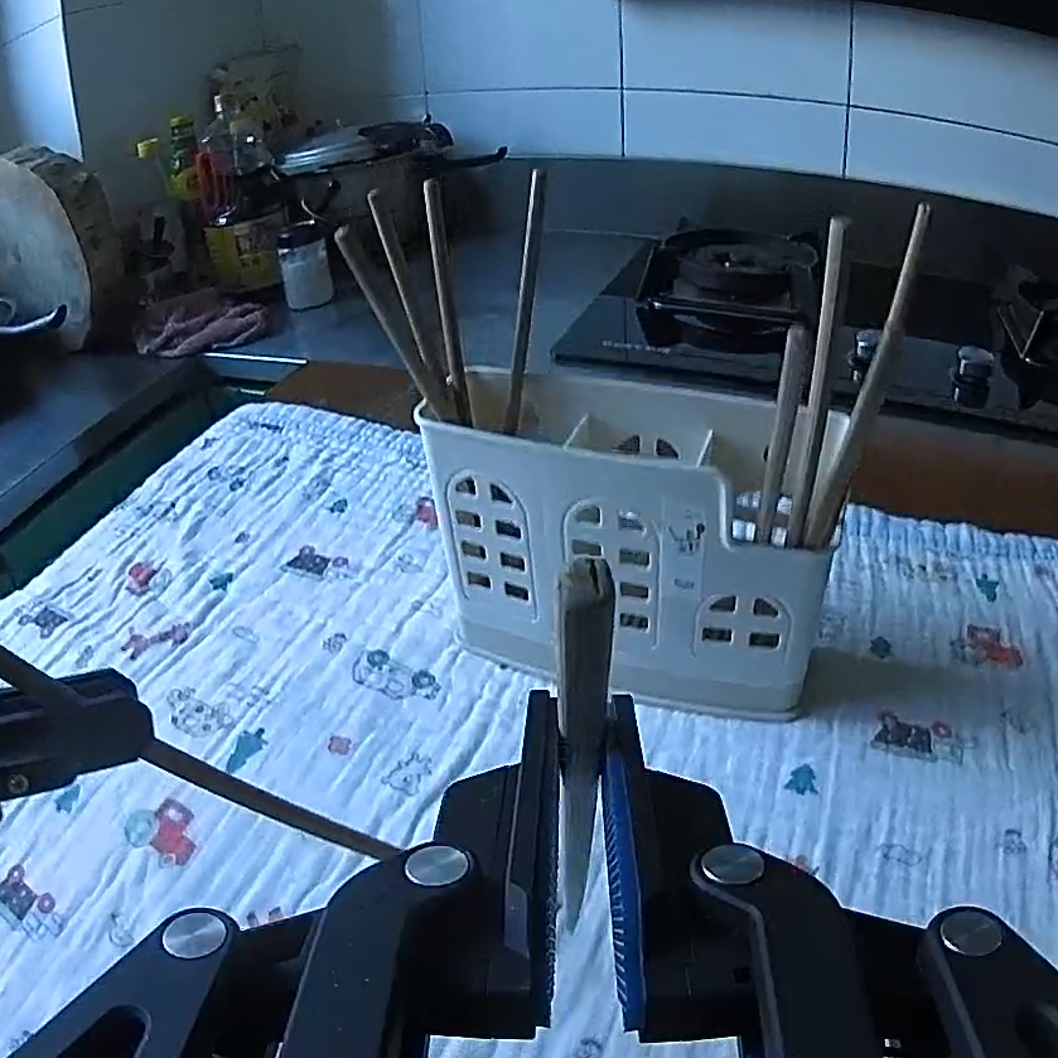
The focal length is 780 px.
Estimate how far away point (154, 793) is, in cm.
34.3
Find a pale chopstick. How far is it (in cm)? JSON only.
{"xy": [875, 385], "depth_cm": 29.7}
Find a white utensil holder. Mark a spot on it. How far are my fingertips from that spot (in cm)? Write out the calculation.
Where the fingertips would meet: pixel (574, 737), depth ~ 12.9 cm
White utensil holder: pixel (637, 476), depth ~ 31.6 cm
Ahead = object depth - fingertip depth = 31.6 - 12.9 = 18.7 cm
Right of the fingertips ~ 2.7 cm
Down from the fingertips ~ -5.6 cm
Total distance = sqrt(ahead**2 + right**2 + down**2) = sqrt(18.7**2 + 2.7**2 + (-5.6)**2) = 19.7 cm
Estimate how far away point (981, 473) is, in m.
0.56
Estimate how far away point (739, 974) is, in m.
0.07
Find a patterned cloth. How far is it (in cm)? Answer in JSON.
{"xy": [1001, 737], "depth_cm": 35.4}
